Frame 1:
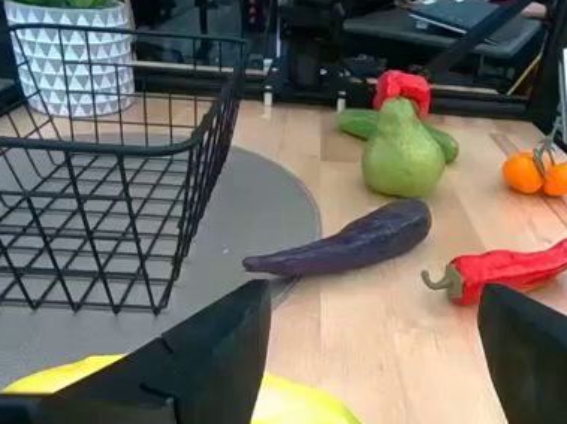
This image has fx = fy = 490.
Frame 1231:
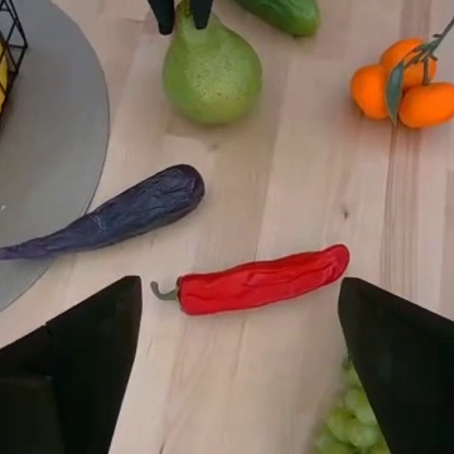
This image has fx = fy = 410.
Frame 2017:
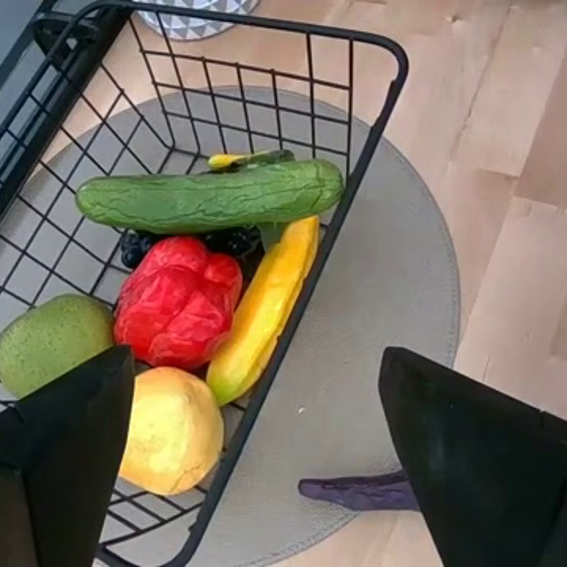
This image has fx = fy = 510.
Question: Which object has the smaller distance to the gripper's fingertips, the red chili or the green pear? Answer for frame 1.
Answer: The red chili.

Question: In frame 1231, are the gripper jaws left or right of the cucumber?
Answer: Left.

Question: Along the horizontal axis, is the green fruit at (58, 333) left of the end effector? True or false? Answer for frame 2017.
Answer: True.

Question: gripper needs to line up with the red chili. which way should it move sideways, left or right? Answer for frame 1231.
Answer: Right.

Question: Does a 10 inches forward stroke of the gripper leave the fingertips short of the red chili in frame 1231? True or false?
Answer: False.

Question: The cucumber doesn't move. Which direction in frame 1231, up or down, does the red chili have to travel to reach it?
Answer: Up.

